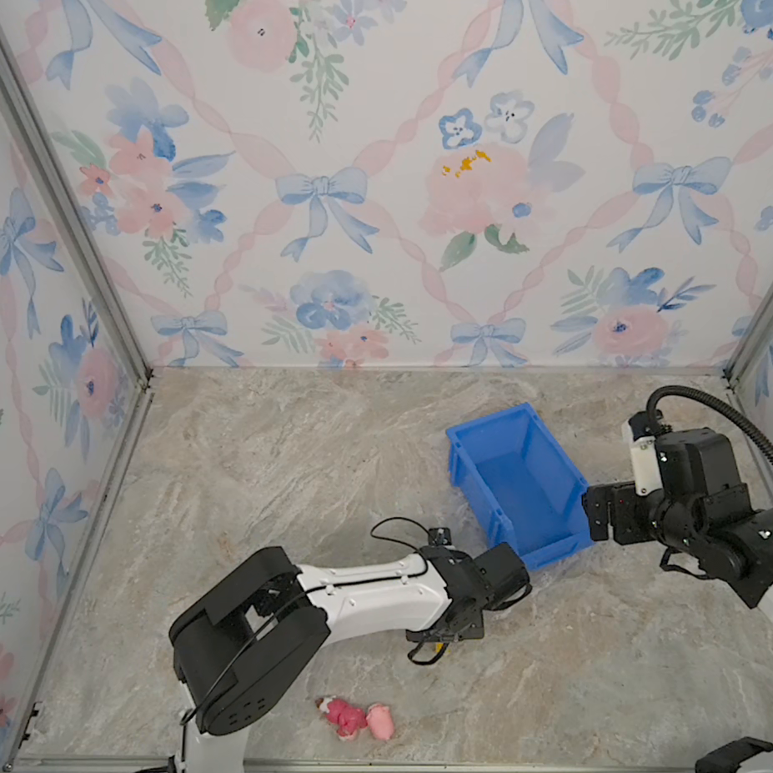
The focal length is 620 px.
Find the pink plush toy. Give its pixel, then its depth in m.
(347, 720), 0.793 m
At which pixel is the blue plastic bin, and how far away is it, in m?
(508, 469), 1.075 m
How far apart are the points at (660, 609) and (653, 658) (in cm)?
7.6
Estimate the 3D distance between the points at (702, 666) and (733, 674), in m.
0.042
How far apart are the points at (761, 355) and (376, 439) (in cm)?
74.7
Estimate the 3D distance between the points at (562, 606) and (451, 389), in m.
0.461
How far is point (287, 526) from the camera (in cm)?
100.9
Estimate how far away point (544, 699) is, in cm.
84.5
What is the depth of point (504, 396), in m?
1.191
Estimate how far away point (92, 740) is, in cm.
81.1
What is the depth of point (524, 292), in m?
1.121
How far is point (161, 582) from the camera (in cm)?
95.0
